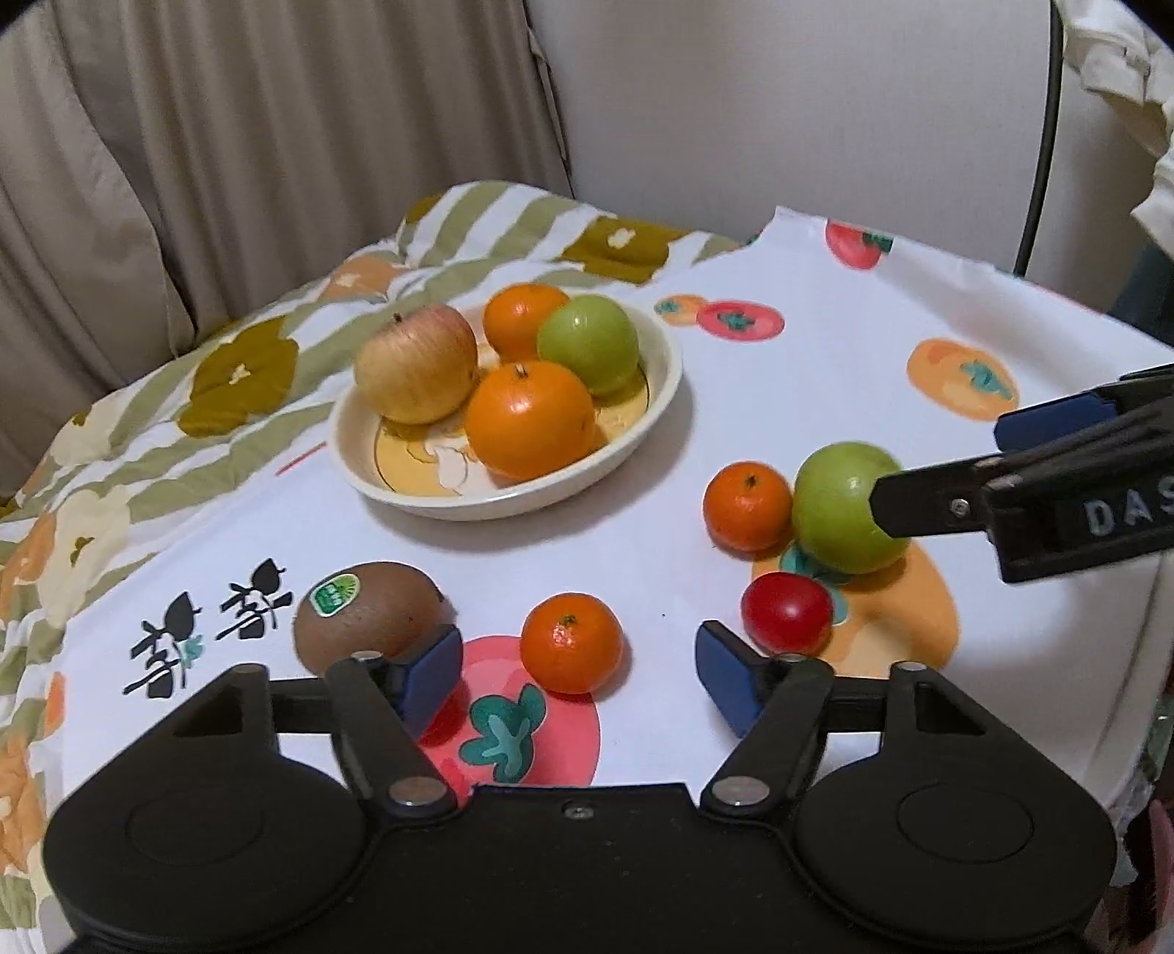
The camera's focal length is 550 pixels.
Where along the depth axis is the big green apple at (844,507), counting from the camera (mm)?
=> 183 mm
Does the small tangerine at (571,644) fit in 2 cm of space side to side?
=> nope
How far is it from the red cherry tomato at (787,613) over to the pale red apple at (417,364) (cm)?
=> 21.4 cm
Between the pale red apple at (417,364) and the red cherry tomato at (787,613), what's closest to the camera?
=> the red cherry tomato
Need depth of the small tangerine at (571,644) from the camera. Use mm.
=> 180 mm
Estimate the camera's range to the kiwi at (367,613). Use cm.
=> 19.3 cm
